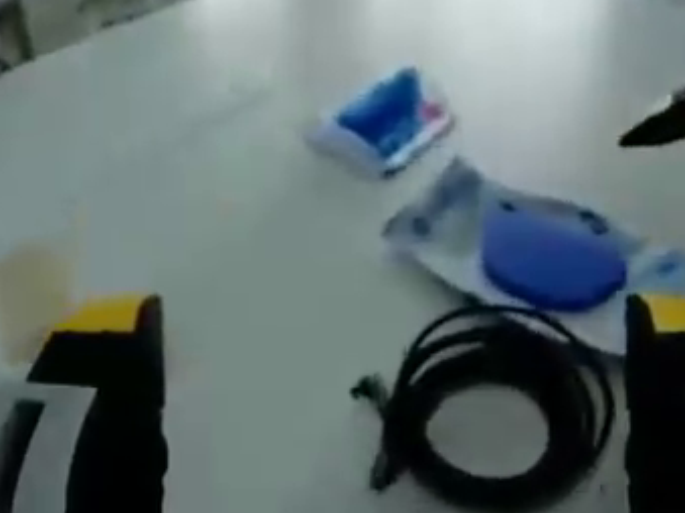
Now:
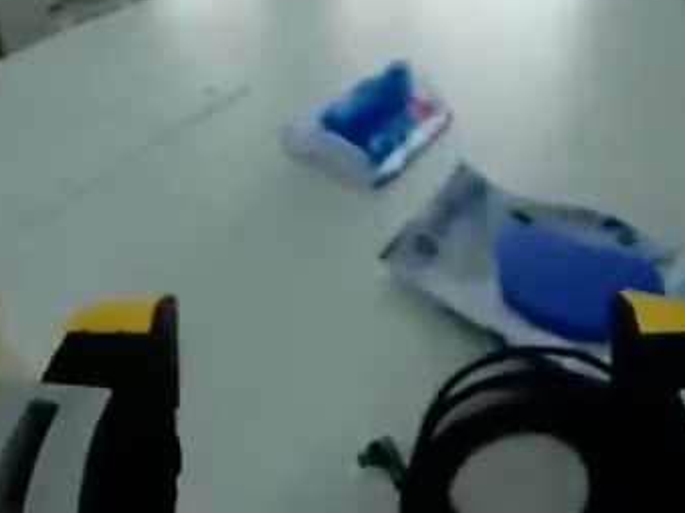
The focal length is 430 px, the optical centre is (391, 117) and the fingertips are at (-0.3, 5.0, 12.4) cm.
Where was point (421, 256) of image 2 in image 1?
[416, 234]
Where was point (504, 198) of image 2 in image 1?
[494, 190]
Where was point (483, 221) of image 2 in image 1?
[474, 208]
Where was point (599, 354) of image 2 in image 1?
[559, 319]
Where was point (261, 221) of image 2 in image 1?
[283, 204]
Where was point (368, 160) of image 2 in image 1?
[378, 155]
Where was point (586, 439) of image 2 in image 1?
[547, 391]
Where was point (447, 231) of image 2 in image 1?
[442, 215]
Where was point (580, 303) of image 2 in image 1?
[554, 280]
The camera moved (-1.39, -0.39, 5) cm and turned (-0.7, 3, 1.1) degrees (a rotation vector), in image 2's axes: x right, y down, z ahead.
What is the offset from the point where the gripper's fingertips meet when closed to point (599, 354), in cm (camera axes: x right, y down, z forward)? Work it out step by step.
Same point in image 1: (559, 319)
Lens distortion: too large to triangulate
Depth by eye: about 17.9 cm
Right of the camera: about 10.8 cm
Down from the camera: about 12.3 cm
From the fingertips = (right, down, depth) - fingertips = (10.8, 12.3, 17.9) - (-0.3, 5.0, 12.4) = (11.1, 7.3, 5.5) cm
Would closing now pinch that exact spot? no
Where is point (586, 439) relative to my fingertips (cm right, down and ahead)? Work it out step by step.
Same point in image 1: (547, 391)
Lens distortion: too large to triangulate
Depth by eye: about 14.1 cm
Right of the camera: about 9.0 cm
Down from the camera: about 14.9 cm
From the fingertips = (right, down, depth) - fingertips = (9.0, 14.9, 14.1) - (-0.3, 5.0, 12.4) = (9.3, 9.9, 1.7) cm
Would closing now pinch that exact spot? no
